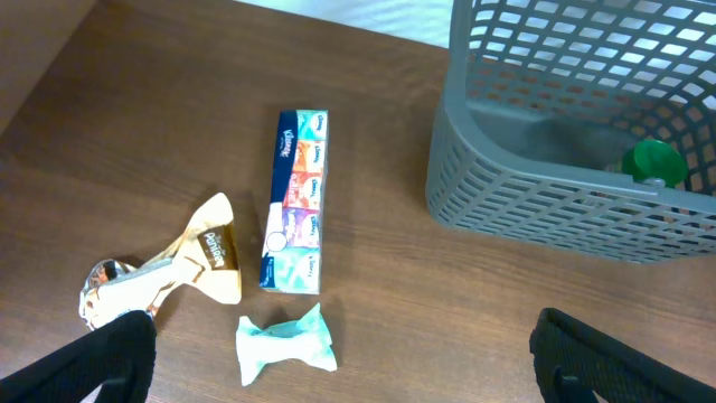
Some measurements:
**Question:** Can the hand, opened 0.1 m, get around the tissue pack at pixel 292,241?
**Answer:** Yes.

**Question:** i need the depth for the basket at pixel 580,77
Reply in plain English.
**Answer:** Roughly 0.55 m from the viewpoint.

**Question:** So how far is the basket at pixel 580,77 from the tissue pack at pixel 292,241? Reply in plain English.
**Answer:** That's roughly 0.49 m.

